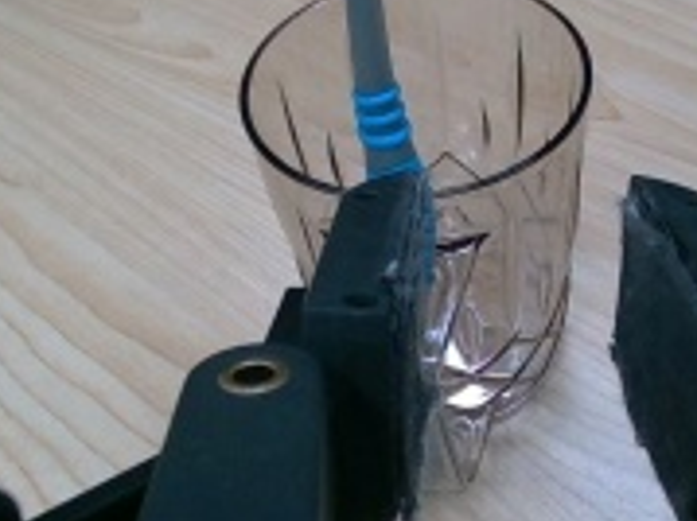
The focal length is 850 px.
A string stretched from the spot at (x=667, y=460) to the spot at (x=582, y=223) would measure 8 in.
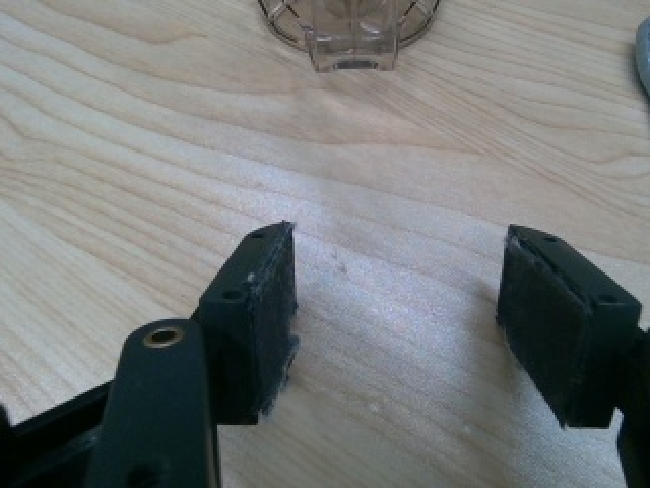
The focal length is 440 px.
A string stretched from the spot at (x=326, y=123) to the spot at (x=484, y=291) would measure 3 in.
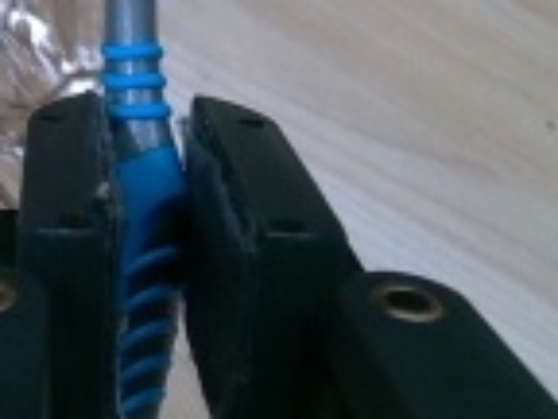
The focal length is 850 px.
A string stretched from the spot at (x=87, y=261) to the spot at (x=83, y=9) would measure 4 in.
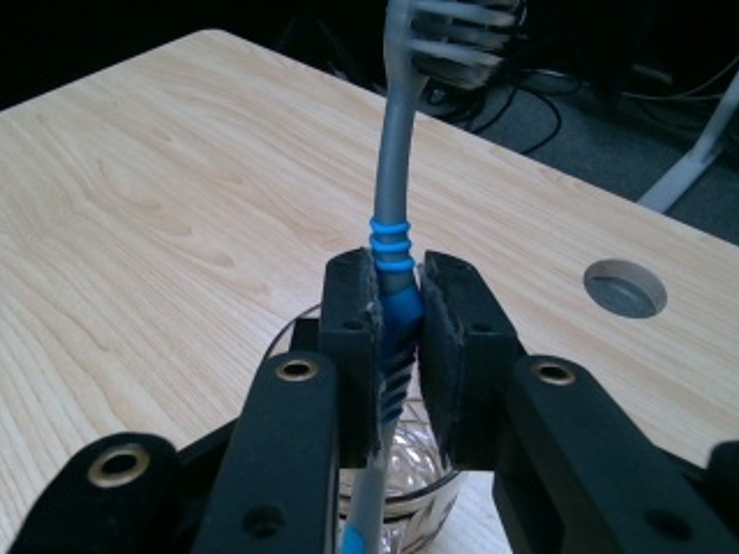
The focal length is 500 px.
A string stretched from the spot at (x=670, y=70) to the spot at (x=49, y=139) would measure 77 in.
